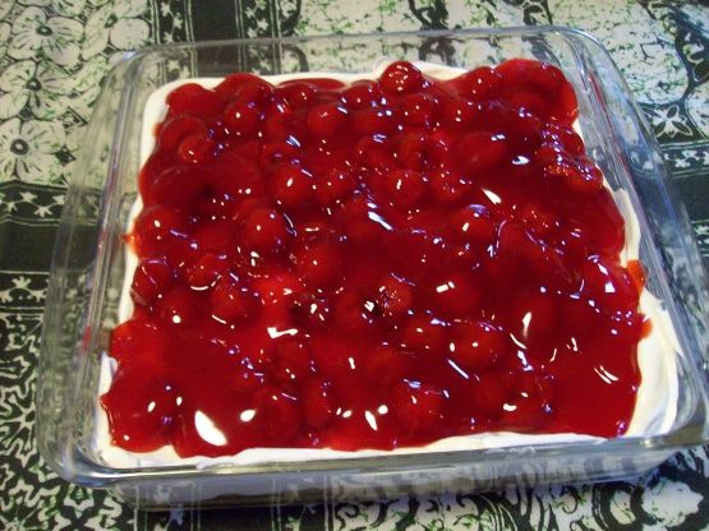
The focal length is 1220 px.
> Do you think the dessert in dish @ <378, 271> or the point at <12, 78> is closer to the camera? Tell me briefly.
The dessert in dish @ <378, 271>, it seems.
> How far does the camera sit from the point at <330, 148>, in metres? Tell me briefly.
0.497m or so.
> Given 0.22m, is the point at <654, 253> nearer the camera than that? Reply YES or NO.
NO.
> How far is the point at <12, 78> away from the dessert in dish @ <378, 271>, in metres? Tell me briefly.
Around 0.238m.
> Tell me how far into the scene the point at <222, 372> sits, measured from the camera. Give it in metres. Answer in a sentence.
It's about 0.430m away.
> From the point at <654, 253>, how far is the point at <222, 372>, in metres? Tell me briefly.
~0.171m
